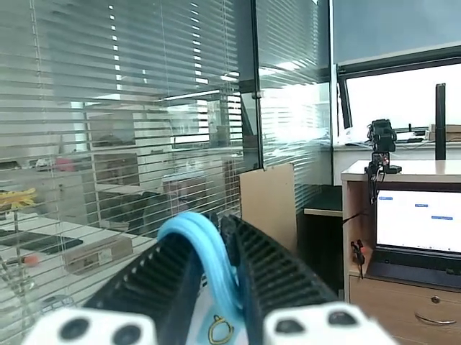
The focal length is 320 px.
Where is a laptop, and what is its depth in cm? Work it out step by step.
Position in the image: (417, 229)
Opposite edges: (413, 281), (416, 190)
Span in pixels = √((416 - 413)² + (281 - 190)²) = 91 px
Real span ≈ 36.0 cm
Distance from the camera = focal length × real span / span in pixels = 320 × 36.0 / 91 = 126.6 cm
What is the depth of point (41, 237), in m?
0.684
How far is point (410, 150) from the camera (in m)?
2.155
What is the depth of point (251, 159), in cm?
137.7
